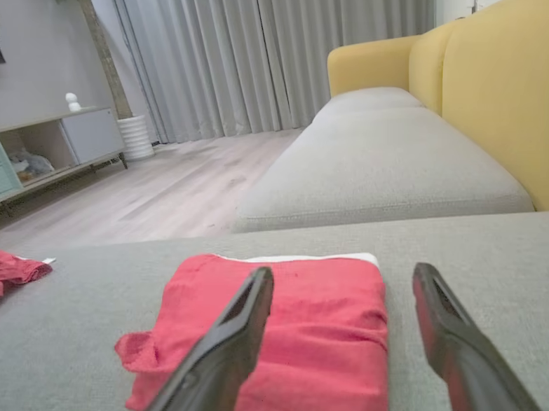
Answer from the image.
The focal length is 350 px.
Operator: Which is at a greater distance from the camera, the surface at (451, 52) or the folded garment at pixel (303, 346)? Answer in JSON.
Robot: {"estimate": "surface at (451, 52)"}
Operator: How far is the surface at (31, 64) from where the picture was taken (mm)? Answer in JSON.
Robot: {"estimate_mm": 2948}
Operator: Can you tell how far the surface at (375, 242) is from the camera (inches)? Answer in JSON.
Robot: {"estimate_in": 14.5}
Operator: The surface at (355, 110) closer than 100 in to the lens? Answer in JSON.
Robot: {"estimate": true}
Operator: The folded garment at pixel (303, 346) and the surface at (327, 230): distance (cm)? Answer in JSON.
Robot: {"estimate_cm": 25.5}
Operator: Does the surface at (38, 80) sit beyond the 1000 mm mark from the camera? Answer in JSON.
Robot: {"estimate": true}
